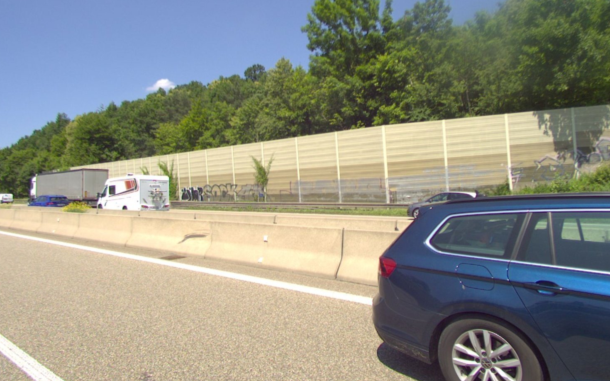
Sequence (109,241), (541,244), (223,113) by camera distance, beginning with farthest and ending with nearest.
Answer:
1. (223,113)
2. (109,241)
3. (541,244)

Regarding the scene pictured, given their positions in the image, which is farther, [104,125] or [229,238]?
[104,125]

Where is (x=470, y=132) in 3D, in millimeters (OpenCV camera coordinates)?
(11190, -3812, 28302)

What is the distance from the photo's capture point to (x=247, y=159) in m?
38.0

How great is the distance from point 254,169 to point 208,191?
692 cm

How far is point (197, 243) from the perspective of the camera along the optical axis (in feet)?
30.7

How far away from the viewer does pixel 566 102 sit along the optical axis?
2952 cm

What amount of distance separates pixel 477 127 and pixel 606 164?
766 cm

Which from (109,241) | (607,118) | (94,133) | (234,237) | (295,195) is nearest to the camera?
(234,237)

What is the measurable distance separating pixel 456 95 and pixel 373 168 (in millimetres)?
10350

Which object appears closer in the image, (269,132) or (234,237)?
(234,237)

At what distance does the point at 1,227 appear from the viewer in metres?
18.5

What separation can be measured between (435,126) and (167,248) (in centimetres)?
2310

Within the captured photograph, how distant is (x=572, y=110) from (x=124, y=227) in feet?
92.2

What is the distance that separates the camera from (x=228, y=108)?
72.0 meters

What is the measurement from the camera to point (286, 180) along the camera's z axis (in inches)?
1384

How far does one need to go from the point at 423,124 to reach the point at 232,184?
18807 millimetres

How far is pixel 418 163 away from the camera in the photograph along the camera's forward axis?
2880 centimetres

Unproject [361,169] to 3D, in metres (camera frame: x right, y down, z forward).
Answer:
(4.09, -1.51, 30.39)

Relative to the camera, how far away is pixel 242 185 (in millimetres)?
38379

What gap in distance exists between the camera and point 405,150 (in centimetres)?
2894

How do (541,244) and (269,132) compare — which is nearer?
(541,244)

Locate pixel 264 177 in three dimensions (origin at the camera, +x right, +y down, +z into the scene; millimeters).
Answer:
(-3621, -1163, 36530)
